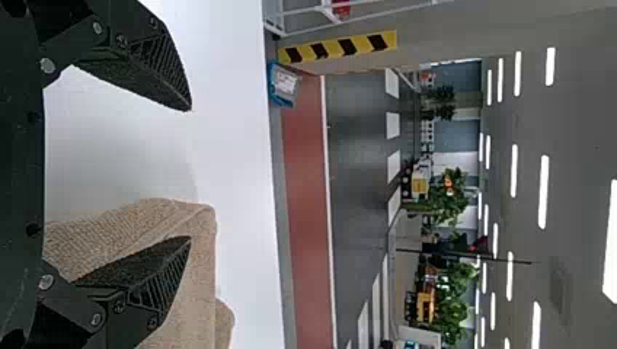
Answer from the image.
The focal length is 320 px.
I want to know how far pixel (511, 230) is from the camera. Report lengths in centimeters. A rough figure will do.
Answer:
780cm
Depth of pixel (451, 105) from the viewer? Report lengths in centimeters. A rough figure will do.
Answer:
1417cm
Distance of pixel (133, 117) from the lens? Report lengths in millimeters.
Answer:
282mm
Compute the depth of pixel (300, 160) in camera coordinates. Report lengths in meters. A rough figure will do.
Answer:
2.54m
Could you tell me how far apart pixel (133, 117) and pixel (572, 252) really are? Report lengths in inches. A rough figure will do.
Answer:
219in
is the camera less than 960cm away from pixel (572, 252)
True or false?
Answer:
true
